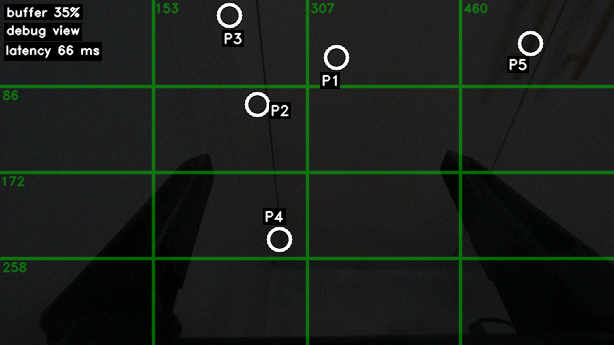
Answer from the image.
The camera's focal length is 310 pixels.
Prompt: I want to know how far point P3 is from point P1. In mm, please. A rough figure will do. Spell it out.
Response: one hundred forty-seven millimetres

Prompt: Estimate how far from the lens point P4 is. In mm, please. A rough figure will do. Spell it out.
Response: six hundred seventy-eight millimetres

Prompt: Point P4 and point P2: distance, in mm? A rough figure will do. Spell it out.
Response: three hundred twenty-one millimetres

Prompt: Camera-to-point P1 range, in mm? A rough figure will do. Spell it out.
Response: four hundred twenty-eight millimetres

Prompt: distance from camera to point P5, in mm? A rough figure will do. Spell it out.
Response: four hundred five millimetres

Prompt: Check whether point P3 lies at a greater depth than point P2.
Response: no

